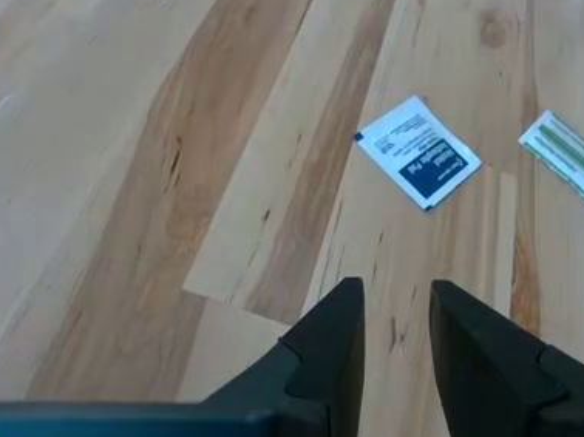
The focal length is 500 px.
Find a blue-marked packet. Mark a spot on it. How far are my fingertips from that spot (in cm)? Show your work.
Where the fingertips would meet: at (406, 306), depth: about 11.0 cm
Blue-marked packet: at (413, 147), depth: about 24.7 cm
Ahead = object depth - fingertip depth = 24.7 - 11.0 = 13.7 cm
Right of the fingertips: about 1.6 cm
Down from the fingertips: about -5.4 cm
Straight-line distance = sqrt(ahead^2 + right^2 + down^2) = sqrt(13.7^2 + 1.6^2 + (-5.4)^2) = 14.8 cm
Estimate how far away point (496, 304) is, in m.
0.22
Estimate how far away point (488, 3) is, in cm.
32.9
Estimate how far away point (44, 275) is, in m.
0.17
